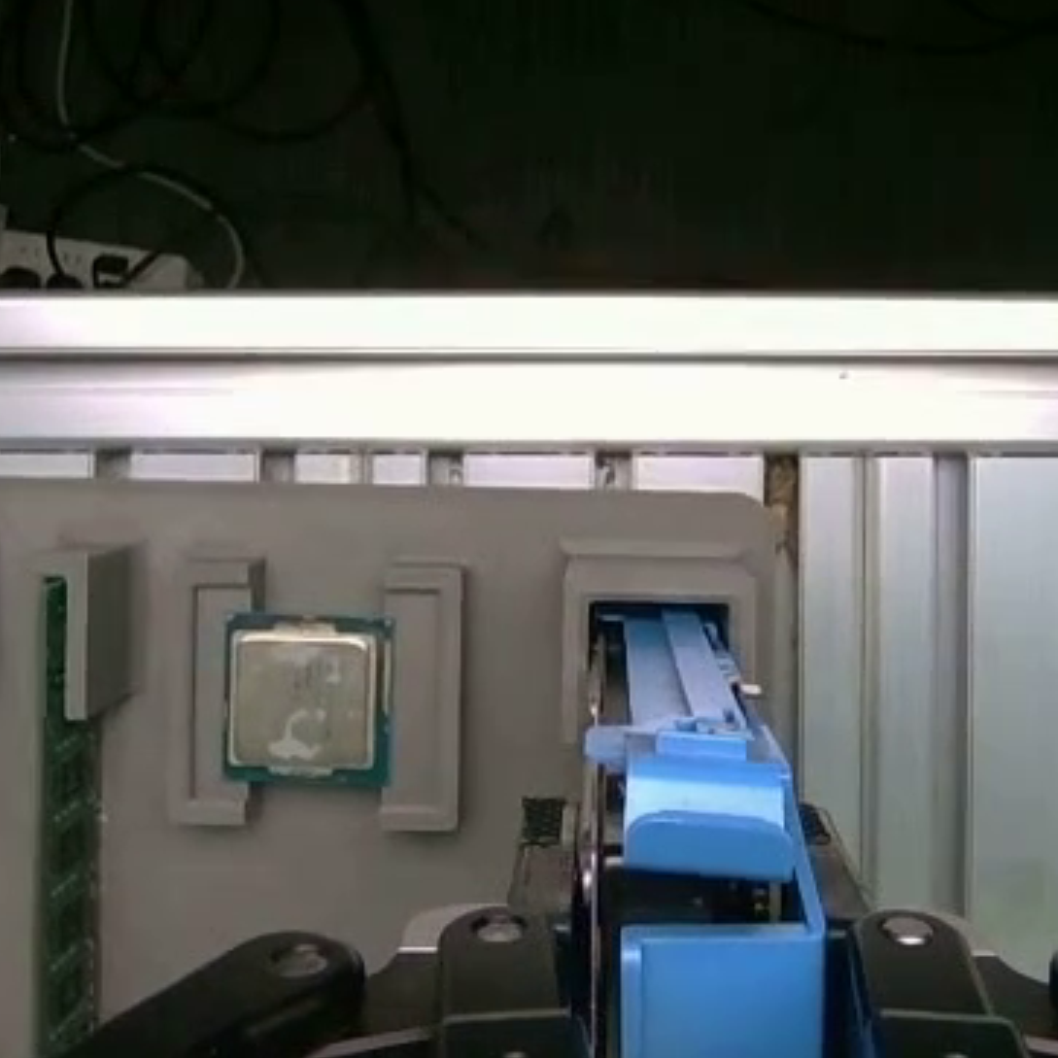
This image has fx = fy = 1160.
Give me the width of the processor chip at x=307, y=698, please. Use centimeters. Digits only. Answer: 3.7
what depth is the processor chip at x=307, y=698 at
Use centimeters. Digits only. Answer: 25.8
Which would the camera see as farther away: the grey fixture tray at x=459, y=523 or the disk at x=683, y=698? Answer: grey fixture tray
